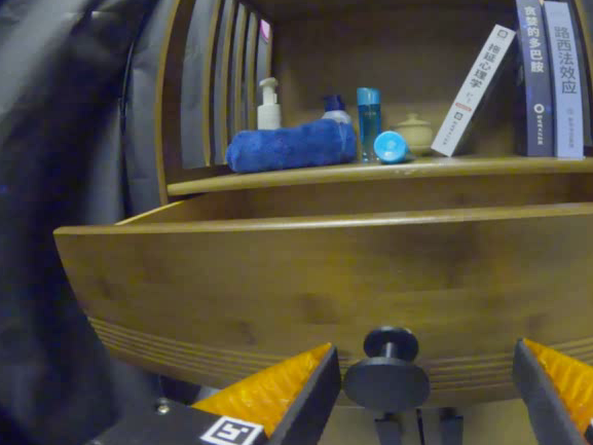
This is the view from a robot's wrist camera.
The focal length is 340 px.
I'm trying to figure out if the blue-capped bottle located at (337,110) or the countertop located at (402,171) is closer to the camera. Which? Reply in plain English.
Should be the countertop.
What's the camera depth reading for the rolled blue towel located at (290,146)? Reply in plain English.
Around 0.431 metres.
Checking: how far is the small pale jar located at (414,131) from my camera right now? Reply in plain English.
0.514 metres or so.
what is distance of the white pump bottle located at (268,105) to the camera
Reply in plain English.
I'd say 0.593 metres.
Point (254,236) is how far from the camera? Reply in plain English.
0.164 metres, roughly.
